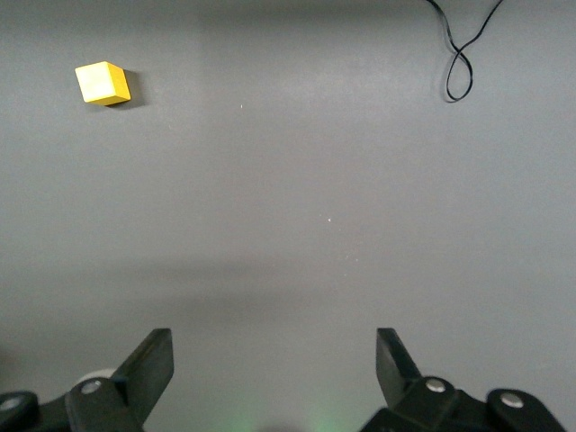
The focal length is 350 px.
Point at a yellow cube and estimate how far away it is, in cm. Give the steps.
Pixel: (103, 80)
Opposite edges: (81, 89), (125, 78)
Size in pixels = √((125 - 81)² + (89 - 78)²) = 45 px
Physical size ≈ 6.6 cm
Distance = focal length × physical size / size in pixels = 350 × 6.6 / 45 = 51.3 cm
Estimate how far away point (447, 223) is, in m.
0.58
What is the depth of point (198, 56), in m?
0.54
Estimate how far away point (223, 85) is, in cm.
54.9
